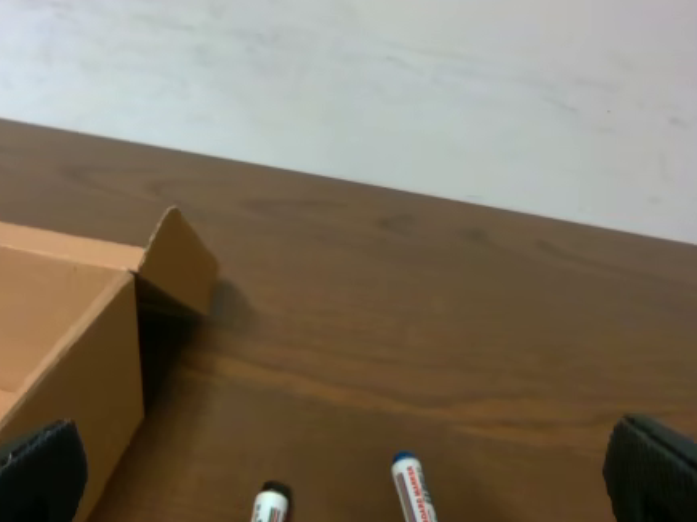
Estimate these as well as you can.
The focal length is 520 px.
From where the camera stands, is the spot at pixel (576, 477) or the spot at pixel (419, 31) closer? the spot at pixel (576, 477)
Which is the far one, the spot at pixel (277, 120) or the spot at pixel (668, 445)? the spot at pixel (277, 120)
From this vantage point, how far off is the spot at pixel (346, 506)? 0.262 m
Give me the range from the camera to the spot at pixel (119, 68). 0.553 m
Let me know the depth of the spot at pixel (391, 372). 0.351 m
